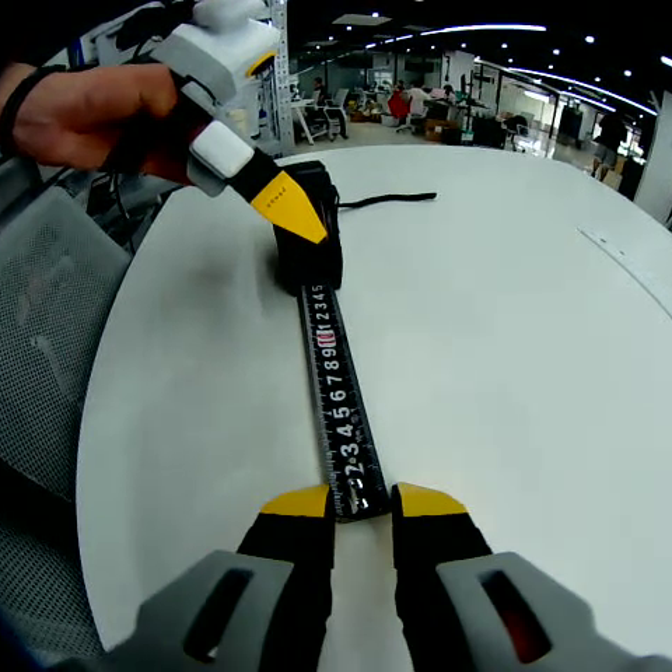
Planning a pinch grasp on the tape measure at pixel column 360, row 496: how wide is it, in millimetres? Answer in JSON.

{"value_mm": 23}

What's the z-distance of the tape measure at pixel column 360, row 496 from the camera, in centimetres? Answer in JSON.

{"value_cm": 10.7}

